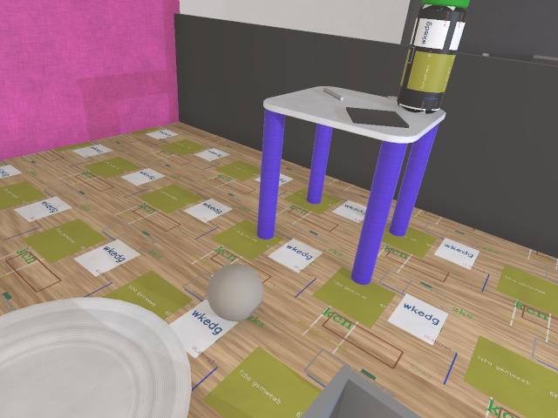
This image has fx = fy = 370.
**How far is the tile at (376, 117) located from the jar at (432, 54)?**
0.116 metres.

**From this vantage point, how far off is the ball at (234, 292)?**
0.404 metres.

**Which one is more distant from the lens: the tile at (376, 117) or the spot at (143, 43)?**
The spot at (143, 43).

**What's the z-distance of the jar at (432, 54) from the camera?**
0.477 metres.

